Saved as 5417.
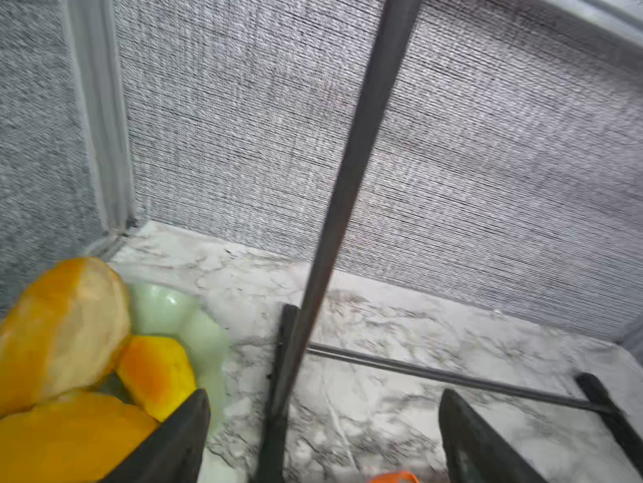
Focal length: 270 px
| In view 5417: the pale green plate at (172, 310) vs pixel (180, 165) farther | pixel (180, 165) |
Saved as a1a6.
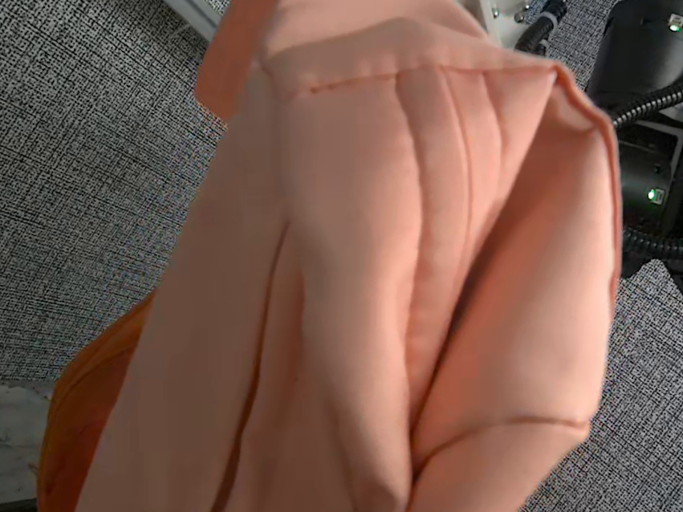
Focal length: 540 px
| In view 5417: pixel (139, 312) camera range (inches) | 12.4 |
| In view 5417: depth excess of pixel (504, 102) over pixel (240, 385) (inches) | 3.6 |
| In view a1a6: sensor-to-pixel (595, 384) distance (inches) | 3.1 |
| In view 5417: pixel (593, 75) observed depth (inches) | 15.6 |
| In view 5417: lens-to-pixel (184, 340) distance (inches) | 12.4 |
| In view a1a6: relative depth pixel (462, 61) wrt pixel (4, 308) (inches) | -22.1 |
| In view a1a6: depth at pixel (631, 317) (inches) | 26.2 |
